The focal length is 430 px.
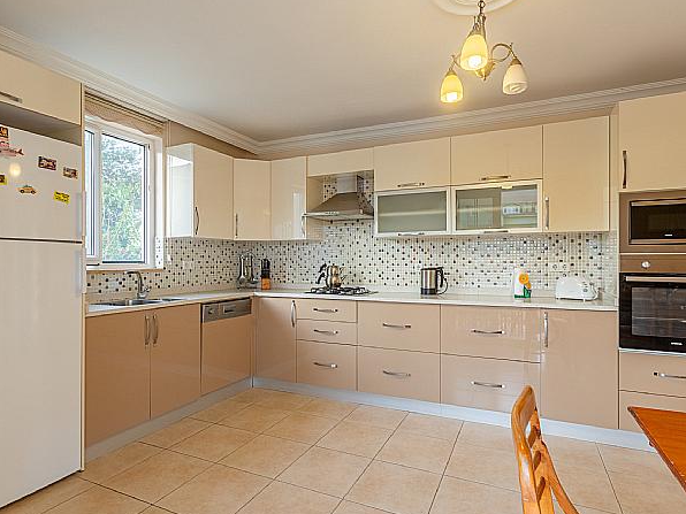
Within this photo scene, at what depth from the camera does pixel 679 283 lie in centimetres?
248

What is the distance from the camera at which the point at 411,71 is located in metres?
2.87

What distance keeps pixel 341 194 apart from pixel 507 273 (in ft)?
5.37

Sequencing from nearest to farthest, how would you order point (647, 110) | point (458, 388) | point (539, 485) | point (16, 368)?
point (539, 485) < point (16, 368) < point (647, 110) < point (458, 388)

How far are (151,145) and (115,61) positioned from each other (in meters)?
0.97

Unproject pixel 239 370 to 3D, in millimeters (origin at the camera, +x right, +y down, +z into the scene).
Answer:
(-884, 982, 3773)

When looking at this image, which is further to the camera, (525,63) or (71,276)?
(525,63)

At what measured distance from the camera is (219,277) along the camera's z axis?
439cm

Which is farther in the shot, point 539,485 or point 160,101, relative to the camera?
point 160,101

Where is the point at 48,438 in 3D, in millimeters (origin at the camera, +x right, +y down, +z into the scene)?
(-1456, 902, 2201)

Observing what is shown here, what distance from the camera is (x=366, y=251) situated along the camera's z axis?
416cm

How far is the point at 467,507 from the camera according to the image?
6.75ft

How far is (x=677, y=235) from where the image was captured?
249 centimetres

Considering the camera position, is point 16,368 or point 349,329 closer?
point 16,368

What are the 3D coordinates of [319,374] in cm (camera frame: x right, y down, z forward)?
(-20, 99, 365)

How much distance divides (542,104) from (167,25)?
269 centimetres

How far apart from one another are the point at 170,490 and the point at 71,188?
5.39ft

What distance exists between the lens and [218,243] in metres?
4.38

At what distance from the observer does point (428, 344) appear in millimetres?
3232

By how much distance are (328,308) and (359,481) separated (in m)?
1.51

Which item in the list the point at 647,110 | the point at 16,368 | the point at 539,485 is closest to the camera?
the point at 539,485

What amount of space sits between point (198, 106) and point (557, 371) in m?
3.35

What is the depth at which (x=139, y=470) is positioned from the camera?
247 cm
